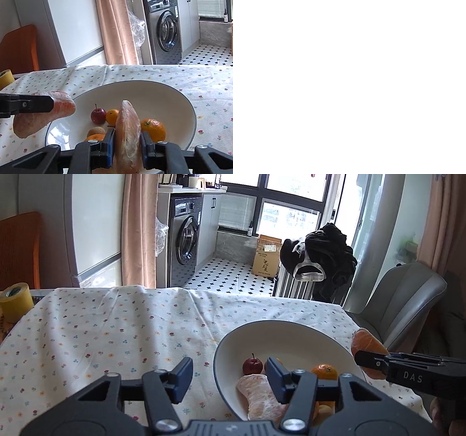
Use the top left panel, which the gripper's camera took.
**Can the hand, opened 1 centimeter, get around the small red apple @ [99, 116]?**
No.

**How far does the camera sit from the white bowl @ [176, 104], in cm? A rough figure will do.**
26

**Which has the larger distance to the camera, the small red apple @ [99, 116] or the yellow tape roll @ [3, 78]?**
yellow tape roll

